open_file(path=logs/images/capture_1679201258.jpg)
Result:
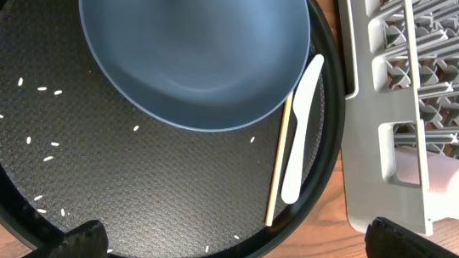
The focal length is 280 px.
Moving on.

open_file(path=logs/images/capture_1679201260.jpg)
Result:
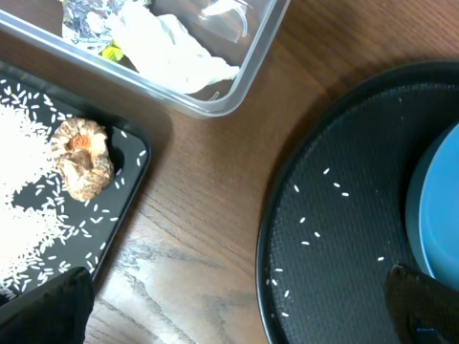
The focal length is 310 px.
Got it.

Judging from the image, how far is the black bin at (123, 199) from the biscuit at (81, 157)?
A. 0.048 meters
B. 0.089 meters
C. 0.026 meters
A.

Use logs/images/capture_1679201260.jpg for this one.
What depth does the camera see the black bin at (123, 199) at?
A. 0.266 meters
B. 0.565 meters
A.

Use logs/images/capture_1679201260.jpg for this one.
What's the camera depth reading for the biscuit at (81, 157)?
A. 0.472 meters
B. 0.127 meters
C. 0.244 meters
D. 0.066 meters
C.

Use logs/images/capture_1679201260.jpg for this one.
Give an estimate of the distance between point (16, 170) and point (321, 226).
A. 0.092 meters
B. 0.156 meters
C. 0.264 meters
C.

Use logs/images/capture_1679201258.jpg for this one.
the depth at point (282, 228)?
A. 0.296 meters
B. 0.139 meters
A.

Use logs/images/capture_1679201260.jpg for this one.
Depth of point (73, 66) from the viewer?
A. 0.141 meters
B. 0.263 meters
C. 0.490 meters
B.

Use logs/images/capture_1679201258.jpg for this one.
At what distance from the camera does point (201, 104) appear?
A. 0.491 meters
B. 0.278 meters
B.

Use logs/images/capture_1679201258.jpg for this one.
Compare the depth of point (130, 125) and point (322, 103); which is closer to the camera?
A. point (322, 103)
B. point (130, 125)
B.

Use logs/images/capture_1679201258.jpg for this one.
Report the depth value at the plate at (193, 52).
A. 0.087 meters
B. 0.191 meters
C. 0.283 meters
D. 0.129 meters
C.

